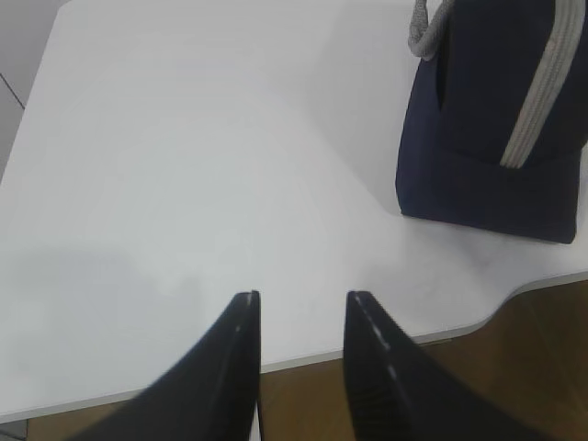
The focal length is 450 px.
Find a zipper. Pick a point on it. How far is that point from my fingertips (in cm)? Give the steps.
Where the fingertips would meet: at (304, 339), depth ≈ 12.0 cm
Zipper: at (554, 66), depth ≈ 24.8 cm
Ahead = object depth − fingertip depth = 24.8 − 12.0 = 12.8 cm
Right of the fingertips ≈ 13.9 cm
Down from the fingertips ≈ -11.1 cm
Distance = √(ahead² + right² + down²) = √(12.8² + 13.9² + (-11.1)²) = 21.9 cm
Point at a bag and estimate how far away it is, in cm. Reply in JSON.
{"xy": [494, 133], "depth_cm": 28.6}
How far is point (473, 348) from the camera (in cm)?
107.6
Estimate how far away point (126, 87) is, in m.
0.570
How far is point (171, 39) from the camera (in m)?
0.631
